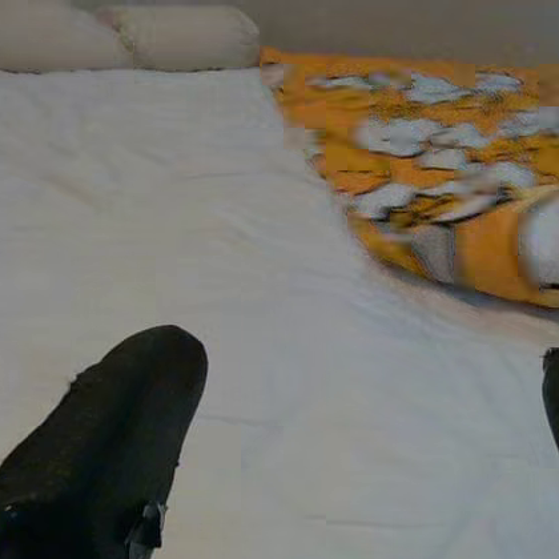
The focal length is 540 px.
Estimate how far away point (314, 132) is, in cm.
77.6
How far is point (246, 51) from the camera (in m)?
1.100
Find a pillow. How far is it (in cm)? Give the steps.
Pixel: (168, 39)
Endpoints: (123, 39), (257, 37)
Apparent size = √((257 - 123)² + (39 - 37)²) = 134 px
Physical size ≈ 26.4 cm
Depth = focal length × physical size / apparent size = 540 × 26.4 / 134 = 106.4 cm
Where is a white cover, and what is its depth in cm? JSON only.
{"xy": [372, 482], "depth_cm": 32.0}
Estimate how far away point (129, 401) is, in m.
0.073
